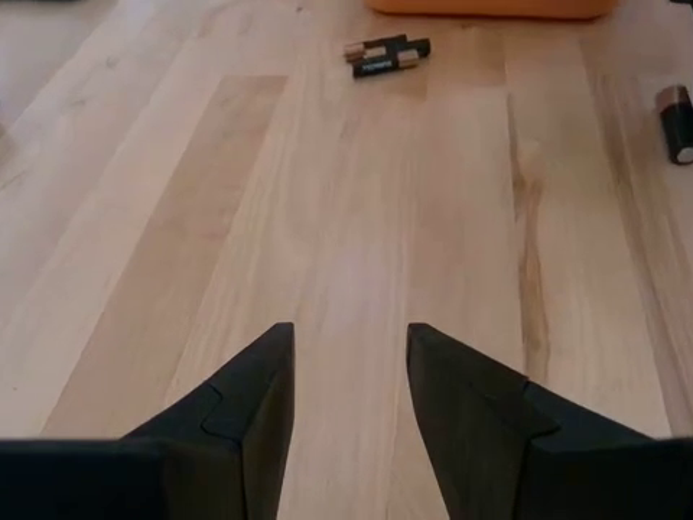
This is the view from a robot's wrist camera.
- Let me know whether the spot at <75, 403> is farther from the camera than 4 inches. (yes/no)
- Yes.
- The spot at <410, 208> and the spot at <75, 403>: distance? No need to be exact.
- 7 inches.
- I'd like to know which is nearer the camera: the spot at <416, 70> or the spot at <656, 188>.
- The spot at <656, 188>.
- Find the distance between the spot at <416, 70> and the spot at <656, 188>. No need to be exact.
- 6 inches.
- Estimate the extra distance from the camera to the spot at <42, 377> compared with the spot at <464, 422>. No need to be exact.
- 5 inches.
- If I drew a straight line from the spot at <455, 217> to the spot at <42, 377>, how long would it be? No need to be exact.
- 8 inches.
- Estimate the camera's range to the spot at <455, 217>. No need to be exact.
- 9 inches.
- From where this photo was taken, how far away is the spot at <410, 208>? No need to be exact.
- 9 inches.
